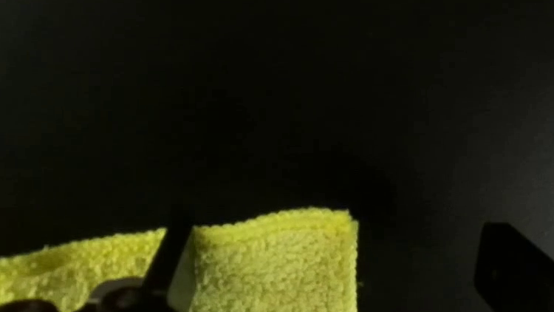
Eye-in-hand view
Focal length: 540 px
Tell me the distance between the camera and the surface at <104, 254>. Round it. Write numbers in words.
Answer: Six inches
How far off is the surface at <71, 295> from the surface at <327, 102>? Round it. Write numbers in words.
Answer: Four inches
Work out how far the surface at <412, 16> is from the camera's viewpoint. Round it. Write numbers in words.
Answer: Six inches
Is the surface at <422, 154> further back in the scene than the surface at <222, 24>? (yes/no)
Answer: Yes
